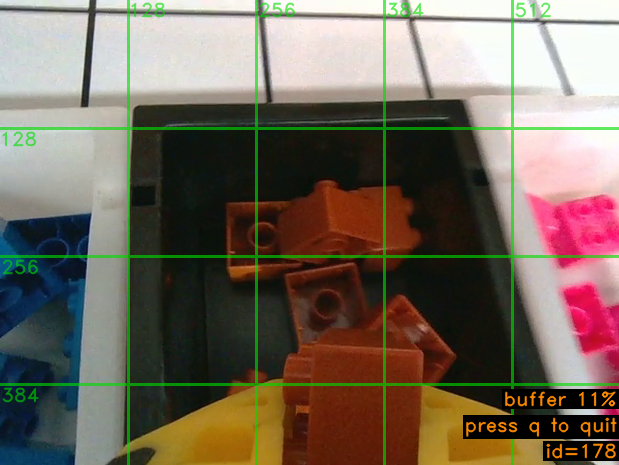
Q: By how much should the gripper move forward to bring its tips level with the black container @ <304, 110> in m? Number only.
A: 0.083
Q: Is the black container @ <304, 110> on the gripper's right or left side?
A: left
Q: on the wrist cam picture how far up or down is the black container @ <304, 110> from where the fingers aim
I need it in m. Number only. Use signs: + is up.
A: 0.053
